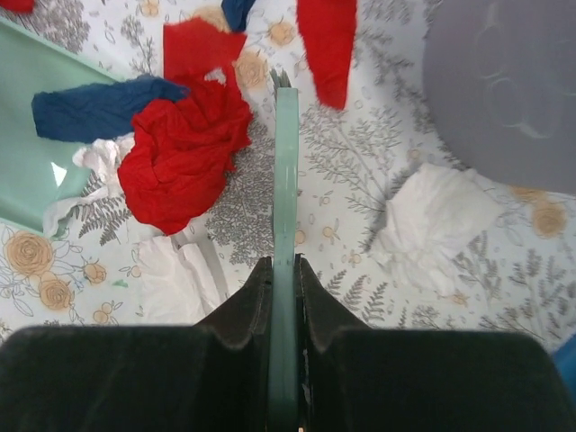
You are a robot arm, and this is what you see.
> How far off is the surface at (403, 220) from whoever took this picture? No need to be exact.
27 cm
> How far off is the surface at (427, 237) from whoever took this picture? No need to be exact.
28 cm
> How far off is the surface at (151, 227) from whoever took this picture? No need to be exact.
29 cm
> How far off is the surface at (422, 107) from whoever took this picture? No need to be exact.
29 cm
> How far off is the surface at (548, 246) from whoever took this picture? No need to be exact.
30 cm
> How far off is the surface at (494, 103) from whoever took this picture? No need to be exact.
20 cm
